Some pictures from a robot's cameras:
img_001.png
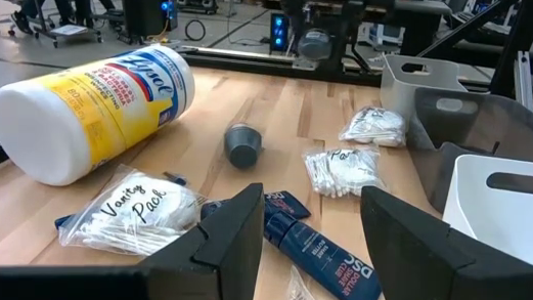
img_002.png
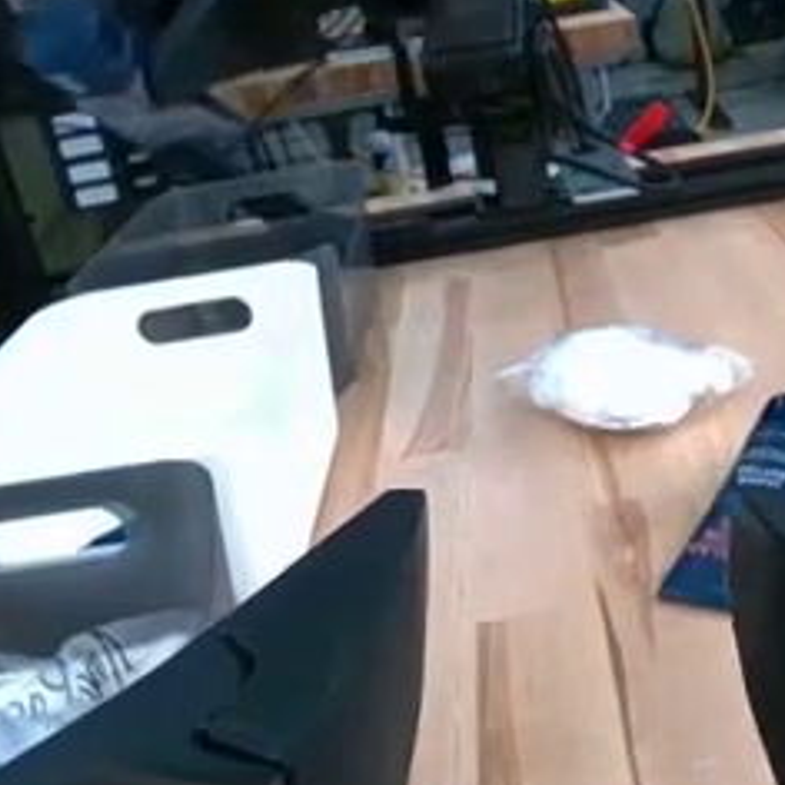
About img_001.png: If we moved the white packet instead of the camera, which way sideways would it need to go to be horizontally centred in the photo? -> right
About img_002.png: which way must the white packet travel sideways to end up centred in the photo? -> left
